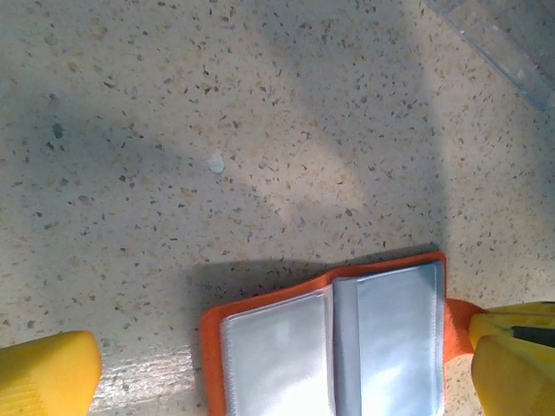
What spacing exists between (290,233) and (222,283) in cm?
4.1

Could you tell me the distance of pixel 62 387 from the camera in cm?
7.9

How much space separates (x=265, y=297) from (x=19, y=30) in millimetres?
144

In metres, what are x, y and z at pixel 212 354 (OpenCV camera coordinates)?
(-0.030, 0.068, 0.173)

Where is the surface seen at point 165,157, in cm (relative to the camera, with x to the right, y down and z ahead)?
(-4.8, -2.2, 16.3)

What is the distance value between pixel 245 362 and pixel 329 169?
10.1 cm

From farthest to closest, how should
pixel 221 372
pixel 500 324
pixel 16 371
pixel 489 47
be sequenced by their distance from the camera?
pixel 489 47 → pixel 500 324 → pixel 221 372 → pixel 16 371

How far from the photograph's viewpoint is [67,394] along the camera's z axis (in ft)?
0.264

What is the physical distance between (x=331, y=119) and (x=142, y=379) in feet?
0.496

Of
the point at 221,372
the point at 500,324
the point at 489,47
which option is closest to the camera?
the point at 221,372

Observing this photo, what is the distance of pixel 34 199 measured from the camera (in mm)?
147

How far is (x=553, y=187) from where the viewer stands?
253mm

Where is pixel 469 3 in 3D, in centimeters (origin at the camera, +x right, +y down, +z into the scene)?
(10.8, -11.5, 21.2)

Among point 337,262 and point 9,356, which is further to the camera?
point 337,262

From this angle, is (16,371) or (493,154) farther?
(493,154)

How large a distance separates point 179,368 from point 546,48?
28.5cm

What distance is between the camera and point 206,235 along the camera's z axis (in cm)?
17.2

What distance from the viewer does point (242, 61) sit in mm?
171

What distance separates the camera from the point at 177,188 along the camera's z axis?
166mm

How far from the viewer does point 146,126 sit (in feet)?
0.522

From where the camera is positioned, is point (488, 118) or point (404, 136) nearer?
point (404, 136)

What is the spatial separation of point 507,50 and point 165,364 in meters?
0.258

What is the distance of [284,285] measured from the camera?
188 mm
